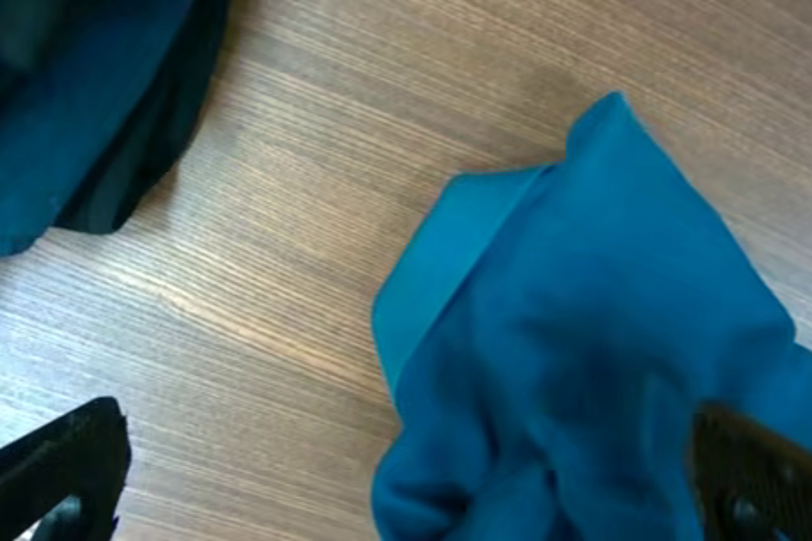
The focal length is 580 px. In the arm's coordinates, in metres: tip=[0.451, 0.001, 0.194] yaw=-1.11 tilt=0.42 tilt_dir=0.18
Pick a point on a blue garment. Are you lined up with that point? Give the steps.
Blue garment: at (580, 313)
Spot straight below the gripper: (358, 265)
Offset right in the picture ~ 0.115 m
Offset up in the picture ~ -0.024 m
Picture right, in the arm's axes = (cos(yaw), sin(yaw)) = (cos(-1.11), sin(-1.11)) = (0.445, -0.896)
Picture up, in the arm's axes = (-sin(yaw), cos(yaw)) = (0.896, 0.445)
Move = offset right * picture right + offset up * picture up = 0.115 * (0.445, -0.896) + (-0.024) * (0.896, 0.445) = (0.030, -0.114) m
Goal = tip + move = (0.451, 0.001) + (0.030, -0.114) = (0.481, -0.113) m
Distance to move = sqrt(0.030**2 + (-0.114)**2) = 0.118 m
Lined up (within 0.02 m)? 0.118 >= 0.02, so no
